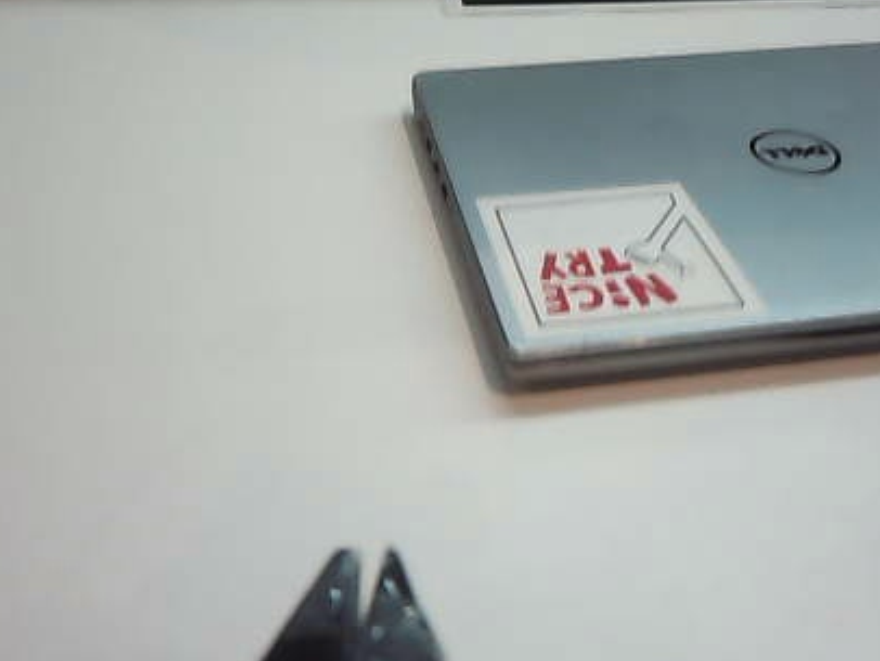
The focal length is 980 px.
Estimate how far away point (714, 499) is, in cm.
30.5
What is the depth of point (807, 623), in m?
0.270
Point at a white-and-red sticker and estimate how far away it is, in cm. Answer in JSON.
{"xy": [625, 252], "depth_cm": 38.0}
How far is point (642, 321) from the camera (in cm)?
34.6
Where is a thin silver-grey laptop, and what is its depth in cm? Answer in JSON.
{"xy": [677, 213], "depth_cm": 40.4}
